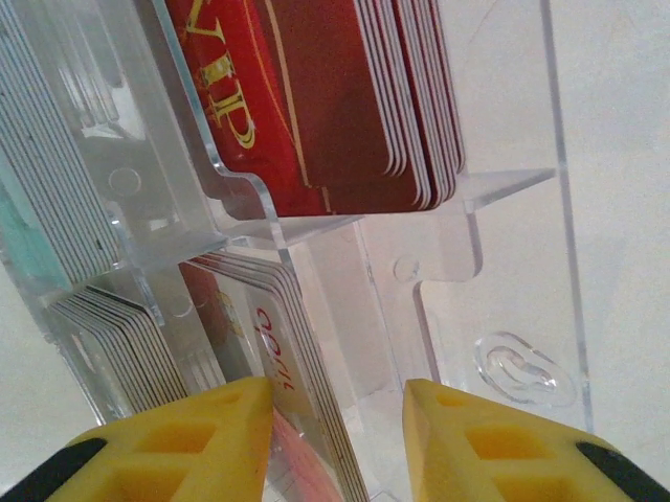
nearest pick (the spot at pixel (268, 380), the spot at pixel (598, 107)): the spot at pixel (268, 380)
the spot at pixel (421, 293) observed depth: 18.8 centimeters
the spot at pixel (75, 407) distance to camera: 13.0 centimeters
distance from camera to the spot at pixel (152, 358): 7.8 centimeters
